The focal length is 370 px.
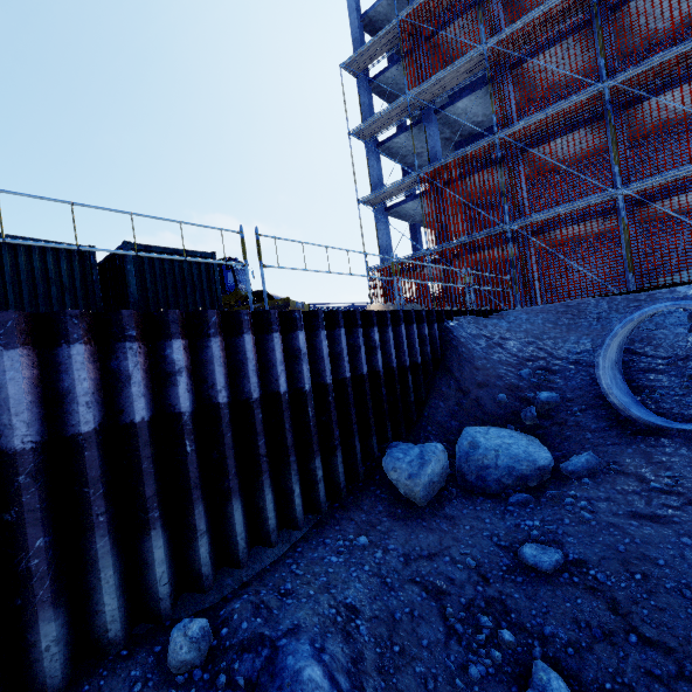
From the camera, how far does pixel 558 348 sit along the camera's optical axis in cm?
930

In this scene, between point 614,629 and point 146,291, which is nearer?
point 614,629

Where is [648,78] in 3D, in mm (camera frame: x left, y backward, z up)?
(-11240, -14083, 9917)

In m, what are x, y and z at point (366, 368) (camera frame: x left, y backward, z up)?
(-0.39, -7.13, -0.44)

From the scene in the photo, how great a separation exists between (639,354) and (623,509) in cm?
465

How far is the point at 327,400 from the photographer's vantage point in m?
6.31

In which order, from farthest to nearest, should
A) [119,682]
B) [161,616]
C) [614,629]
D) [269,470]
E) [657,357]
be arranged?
[657,357] > [269,470] > [161,616] > [614,629] > [119,682]

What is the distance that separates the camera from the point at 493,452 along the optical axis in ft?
20.2

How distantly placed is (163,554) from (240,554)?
1022 mm

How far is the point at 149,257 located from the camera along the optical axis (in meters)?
9.65

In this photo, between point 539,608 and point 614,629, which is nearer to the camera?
point 614,629

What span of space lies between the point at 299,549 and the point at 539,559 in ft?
10.1

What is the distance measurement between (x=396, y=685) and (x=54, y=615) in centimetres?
328

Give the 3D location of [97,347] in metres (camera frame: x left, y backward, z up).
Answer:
(2.66, -4.01, -0.02)

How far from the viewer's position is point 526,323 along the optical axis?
1127 cm

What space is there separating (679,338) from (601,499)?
517 centimetres

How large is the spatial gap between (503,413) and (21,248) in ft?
35.6

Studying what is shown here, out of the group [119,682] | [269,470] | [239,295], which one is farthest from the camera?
[239,295]

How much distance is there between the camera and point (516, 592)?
169 inches

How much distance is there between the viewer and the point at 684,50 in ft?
41.2

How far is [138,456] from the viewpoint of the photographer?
160 inches

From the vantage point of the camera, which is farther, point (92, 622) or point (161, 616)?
point (161, 616)

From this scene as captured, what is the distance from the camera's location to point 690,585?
380cm
